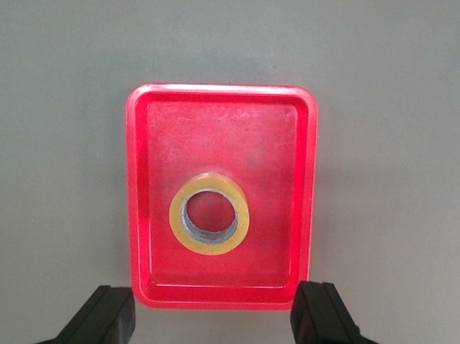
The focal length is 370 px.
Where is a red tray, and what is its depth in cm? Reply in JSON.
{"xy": [244, 139], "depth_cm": 53.7}
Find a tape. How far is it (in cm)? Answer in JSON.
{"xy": [200, 241], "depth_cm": 52.3}
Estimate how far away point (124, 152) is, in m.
0.542
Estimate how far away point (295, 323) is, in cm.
18.1
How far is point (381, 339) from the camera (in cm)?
59.8
